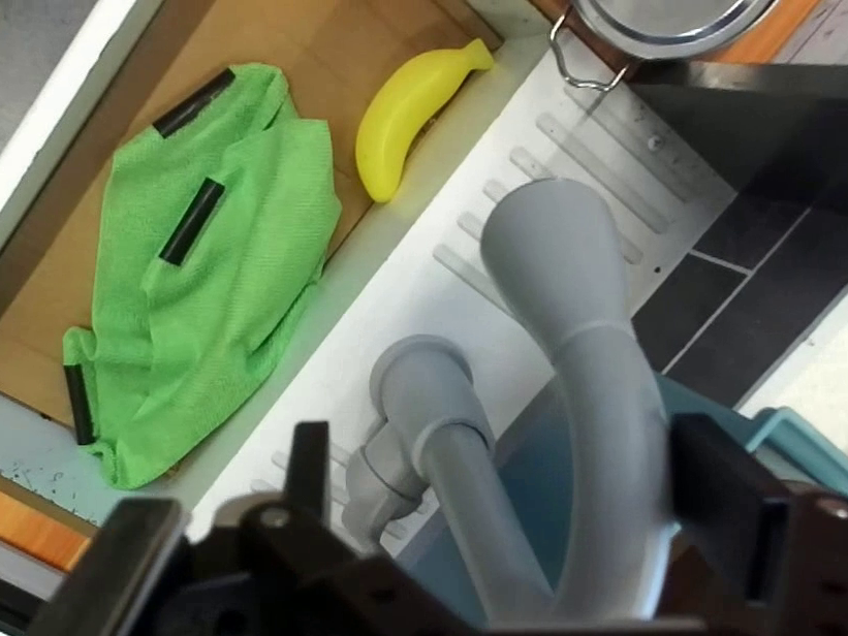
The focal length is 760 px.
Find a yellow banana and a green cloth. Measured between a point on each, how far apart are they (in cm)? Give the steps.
Yellow banana: at (412, 113), depth ≈ 40.7 cm
Green cloth: at (221, 278), depth ≈ 40.5 cm
Gap in the image plane ≈ 13.6 cm
Depth gap = 40.7 - 40.5 = 0.2 cm
Total distance = sqrt(gap in the image plane^2 + depth gap^2) = sqrt(13.6^2 + 0.2^2) = 13.6 cm
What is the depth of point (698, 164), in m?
0.356
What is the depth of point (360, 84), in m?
0.415
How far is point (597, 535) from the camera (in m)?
0.164
